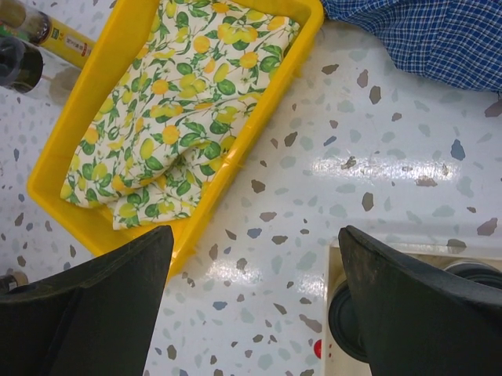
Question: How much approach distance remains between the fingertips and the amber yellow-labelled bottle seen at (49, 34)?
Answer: about 291 mm

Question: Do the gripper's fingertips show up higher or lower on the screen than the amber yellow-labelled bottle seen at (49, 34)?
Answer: lower

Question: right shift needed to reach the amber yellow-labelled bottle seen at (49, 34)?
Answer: no

